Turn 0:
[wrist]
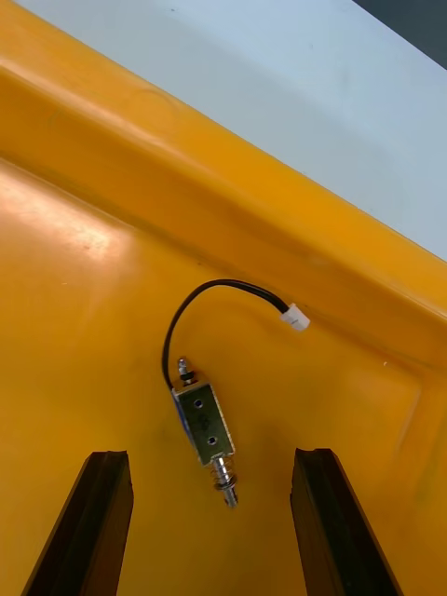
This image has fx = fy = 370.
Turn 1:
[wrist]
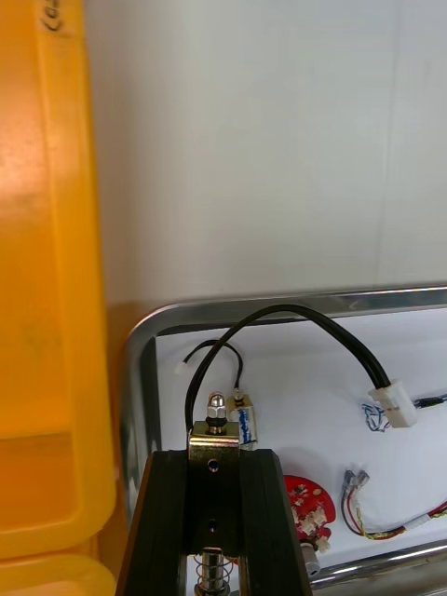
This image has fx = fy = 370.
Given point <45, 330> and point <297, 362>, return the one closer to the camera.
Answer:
That's point <45, 330>.
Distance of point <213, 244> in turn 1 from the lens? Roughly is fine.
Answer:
223 mm.
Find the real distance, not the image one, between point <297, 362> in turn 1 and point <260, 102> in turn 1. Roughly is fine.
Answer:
approx 166 mm
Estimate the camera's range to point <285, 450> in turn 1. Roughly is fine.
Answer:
261 mm.
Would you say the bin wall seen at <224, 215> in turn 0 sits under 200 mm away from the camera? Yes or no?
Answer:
Yes.
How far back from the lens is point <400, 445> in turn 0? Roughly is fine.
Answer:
Close to 166 mm.
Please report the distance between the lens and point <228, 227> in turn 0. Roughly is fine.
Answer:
Roughly 105 mm from the viewpoint.
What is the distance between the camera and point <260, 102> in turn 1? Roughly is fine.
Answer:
213 mm from the camera.
